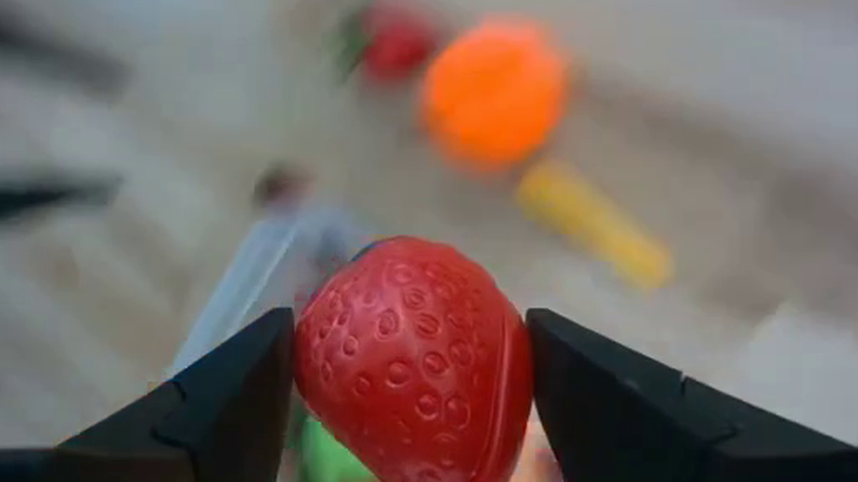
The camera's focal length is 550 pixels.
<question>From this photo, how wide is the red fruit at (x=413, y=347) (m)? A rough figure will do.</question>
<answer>0.04 meters.</answer>
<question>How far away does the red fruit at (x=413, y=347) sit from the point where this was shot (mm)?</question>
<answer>86 millimeters.</answer>
